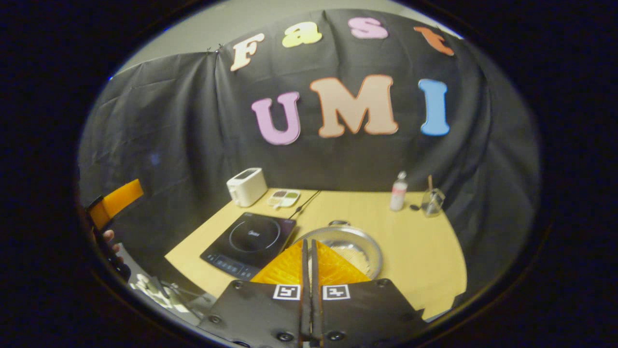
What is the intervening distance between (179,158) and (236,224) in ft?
2.079

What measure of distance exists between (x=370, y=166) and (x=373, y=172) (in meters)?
0.037

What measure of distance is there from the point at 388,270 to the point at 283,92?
926 millimetres

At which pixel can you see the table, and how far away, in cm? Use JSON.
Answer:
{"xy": [425, 251], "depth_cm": 35.0}

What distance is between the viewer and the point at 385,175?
0.709 metres

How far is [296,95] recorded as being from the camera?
2.130 feet

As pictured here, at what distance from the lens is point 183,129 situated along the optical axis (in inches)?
25.77

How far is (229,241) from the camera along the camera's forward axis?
405mm

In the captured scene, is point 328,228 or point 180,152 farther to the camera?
point 180,152

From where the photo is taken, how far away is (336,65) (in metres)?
0.536

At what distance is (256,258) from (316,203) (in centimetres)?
43.3

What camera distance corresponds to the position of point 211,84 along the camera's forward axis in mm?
705

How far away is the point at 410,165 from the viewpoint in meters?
0.645

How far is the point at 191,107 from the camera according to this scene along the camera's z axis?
647 mm

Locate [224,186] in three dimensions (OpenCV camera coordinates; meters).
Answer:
(-0.572, 0.063, 0.922)

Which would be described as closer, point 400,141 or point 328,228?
point 328,228

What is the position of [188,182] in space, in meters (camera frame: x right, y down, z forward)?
(-0.747, 0.034, 0.735)

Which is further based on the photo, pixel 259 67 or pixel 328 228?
pixel 259 67
